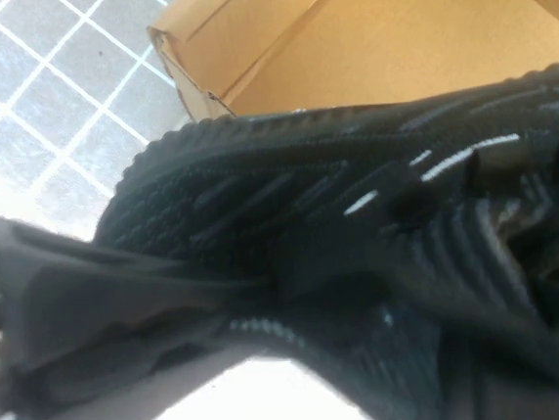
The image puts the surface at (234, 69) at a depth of three hundred thirty-eight millimetres.
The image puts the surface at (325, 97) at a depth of three hundred sixty millimetres.
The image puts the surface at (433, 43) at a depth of three hundred sixty-three millimetres.
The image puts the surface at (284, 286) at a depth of one hundred nineteen millimetres.
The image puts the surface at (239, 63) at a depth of three hundred thirty-nine millimetres.
